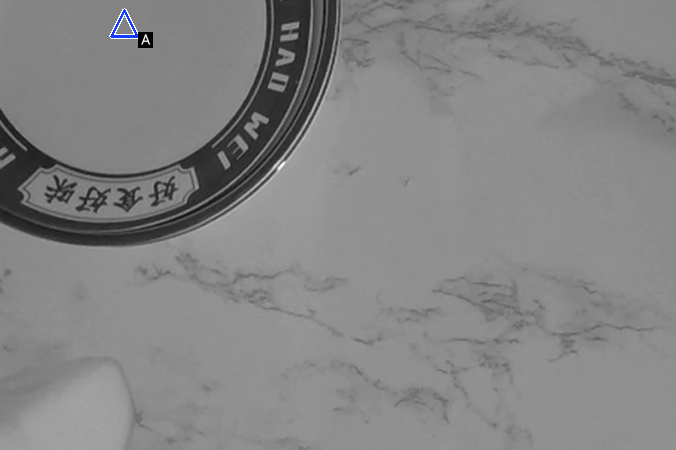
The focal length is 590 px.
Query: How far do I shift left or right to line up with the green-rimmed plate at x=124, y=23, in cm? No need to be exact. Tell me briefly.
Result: My estimate is 13cm to the left.
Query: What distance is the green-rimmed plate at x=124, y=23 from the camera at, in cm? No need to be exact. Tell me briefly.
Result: Approximately 25cm.
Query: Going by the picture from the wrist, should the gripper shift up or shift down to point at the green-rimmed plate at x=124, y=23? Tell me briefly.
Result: Shift up.
